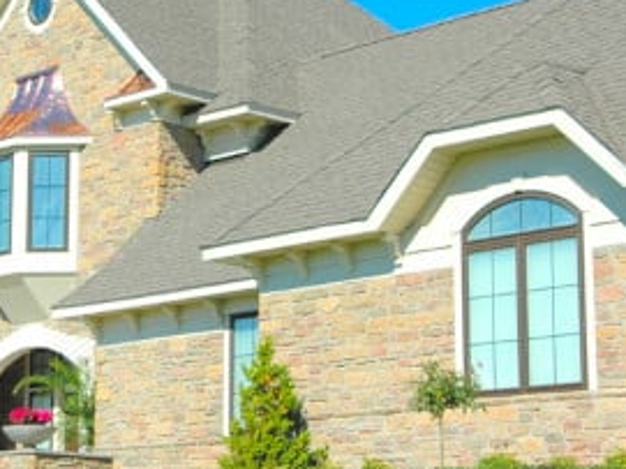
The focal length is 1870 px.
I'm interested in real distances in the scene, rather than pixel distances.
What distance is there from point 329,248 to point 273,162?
4940 mm

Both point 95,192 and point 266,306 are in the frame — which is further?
point 95,192

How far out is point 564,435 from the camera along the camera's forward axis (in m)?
20.9

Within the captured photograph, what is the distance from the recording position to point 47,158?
29956 millimetres

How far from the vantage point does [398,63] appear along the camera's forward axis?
2897 cm

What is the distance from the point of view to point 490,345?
21.7 m

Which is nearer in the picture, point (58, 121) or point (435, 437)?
point (435, 437)

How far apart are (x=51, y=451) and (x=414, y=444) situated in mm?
7384

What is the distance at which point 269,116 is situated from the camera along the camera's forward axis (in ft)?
94.3

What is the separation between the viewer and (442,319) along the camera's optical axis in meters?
22.0

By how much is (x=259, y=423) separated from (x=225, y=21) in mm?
9955

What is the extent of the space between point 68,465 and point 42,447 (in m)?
2.85

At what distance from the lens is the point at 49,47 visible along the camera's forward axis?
3096 centimetres

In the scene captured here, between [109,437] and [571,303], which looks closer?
[571,303]

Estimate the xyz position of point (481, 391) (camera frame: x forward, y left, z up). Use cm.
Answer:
(2163, -191, -179)

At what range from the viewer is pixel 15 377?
30.8 metres

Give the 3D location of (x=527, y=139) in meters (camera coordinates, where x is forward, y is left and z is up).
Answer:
(21.39, -2.42, 1.07)

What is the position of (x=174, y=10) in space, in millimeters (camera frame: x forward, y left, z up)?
(30947, 2300, 3733)

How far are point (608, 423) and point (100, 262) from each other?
36.0 ft

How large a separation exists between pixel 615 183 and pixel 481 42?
25.4 feet

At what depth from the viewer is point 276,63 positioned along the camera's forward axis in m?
30.4
